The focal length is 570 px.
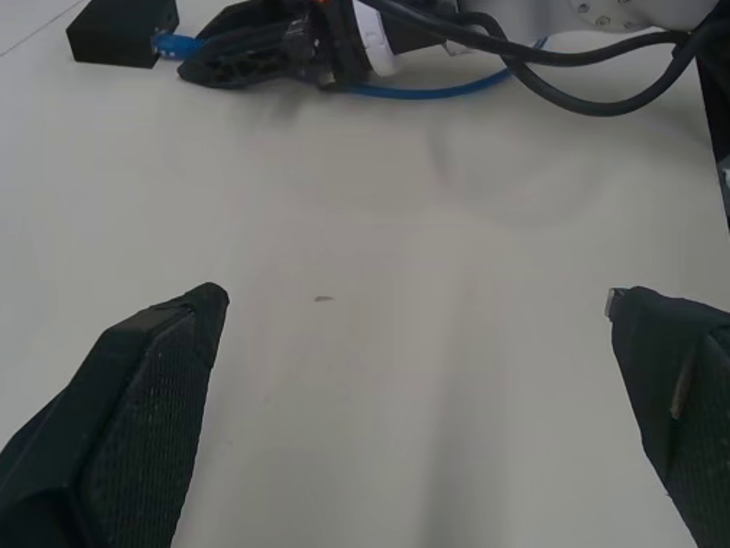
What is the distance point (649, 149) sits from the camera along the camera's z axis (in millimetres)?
291

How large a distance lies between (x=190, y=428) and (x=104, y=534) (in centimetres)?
2.6

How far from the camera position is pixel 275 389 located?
0.19 meters

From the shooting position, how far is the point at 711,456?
0.07 m

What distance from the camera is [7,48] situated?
0.32 m

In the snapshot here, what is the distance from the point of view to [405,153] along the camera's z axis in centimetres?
27.8

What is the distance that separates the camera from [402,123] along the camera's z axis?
0.960 feet

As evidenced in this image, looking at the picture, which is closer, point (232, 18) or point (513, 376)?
point (513, 376)

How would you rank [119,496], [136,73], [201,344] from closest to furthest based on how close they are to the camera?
[119,496] < [201,344] < [136,73]

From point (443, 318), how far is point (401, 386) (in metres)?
0.03

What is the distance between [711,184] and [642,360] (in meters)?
0.24

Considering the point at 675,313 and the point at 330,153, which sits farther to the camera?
the point at 330,153

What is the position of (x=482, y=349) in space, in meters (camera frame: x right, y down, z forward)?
(0.043, 0.027, 0.208)

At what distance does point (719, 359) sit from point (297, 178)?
0.21 meters

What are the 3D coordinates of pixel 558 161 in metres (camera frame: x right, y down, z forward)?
(0.097, -0.056, 0.281)

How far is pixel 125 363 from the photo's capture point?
0.234 feet

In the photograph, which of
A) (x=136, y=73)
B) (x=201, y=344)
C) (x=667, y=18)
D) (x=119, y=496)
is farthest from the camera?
(x=136, y=73)

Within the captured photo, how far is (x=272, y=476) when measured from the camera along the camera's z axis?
6.77 inches

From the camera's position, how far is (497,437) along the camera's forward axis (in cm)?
18.8

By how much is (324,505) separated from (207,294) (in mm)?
95

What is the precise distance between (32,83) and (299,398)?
0.785 ft

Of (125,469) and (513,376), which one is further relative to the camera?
(513,376)

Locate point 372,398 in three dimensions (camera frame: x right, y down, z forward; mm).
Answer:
(3, 42, 193)
